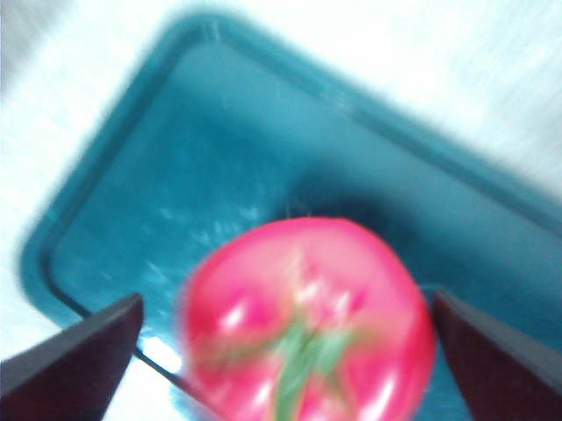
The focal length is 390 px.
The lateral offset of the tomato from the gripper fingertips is 0.004m right.
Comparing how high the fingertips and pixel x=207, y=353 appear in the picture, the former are higher.
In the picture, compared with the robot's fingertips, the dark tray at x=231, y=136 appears higher.
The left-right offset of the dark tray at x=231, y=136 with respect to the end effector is 0.027m left.
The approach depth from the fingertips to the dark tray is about 0.077m.
